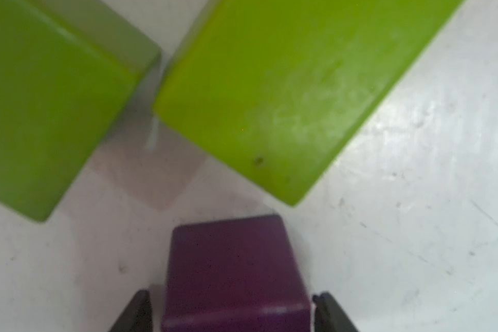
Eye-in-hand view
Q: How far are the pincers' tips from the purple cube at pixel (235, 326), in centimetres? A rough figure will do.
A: 3
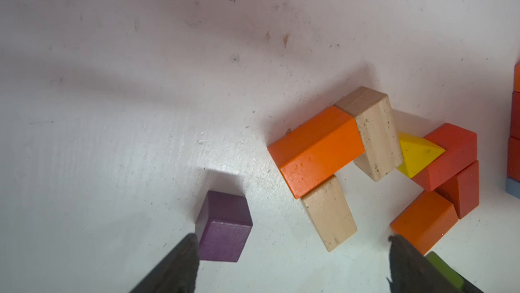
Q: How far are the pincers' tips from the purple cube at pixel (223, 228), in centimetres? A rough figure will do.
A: 7
